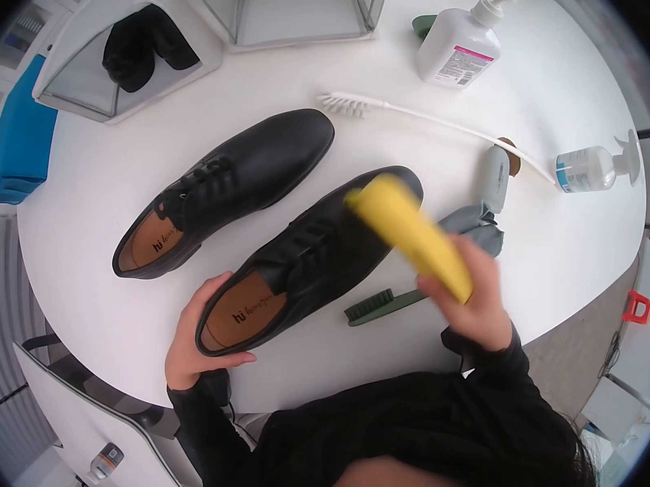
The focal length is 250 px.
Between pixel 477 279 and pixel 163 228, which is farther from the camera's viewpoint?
pixel 163 228

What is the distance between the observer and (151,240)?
0.25 metres

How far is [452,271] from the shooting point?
180 mm

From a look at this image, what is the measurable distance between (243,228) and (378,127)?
213mm

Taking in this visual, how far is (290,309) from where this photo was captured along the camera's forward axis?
0.22 meters

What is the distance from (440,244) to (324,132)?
172 millimetres

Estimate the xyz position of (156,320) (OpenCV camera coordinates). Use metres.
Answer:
(-0.269, 0.121, 0.316)

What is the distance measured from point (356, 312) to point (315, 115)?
9.22 inches

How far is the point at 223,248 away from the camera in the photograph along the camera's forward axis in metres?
0.30

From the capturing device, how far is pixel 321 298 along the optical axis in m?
0.25

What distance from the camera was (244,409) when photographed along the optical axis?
12.47 inches

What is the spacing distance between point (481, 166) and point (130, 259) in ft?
1.56

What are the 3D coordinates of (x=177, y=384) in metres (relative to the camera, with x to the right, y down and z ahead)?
(-0.187, 0.178, 0.238)

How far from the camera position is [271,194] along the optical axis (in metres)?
0.26

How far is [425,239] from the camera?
0.579 feet

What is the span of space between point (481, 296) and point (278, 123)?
0.861ft

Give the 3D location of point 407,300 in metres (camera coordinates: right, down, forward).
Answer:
(0.098, 0.066, 0.277)

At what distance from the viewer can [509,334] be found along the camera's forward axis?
0.21 m

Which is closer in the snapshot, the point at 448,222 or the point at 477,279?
the point at 477,279

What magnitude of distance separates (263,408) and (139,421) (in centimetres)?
42.2
